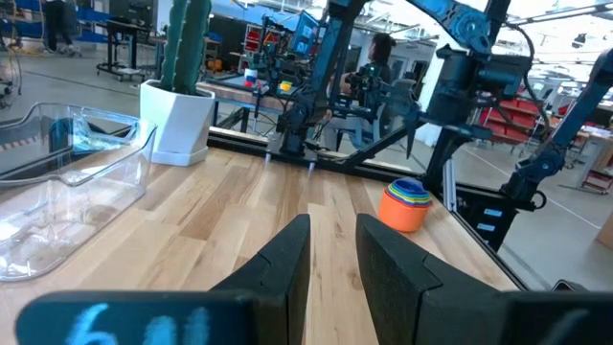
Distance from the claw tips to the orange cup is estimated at 17.7 inches.
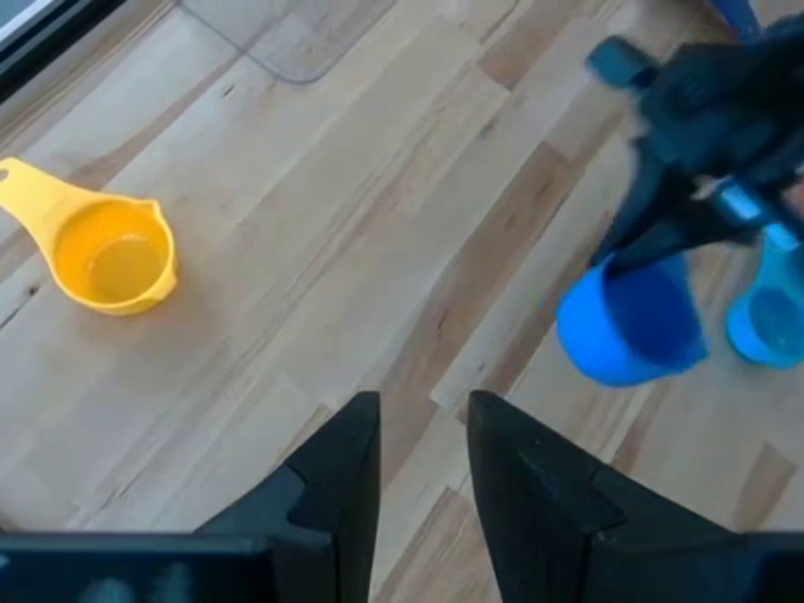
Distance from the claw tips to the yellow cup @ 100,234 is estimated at 13.0 inches.
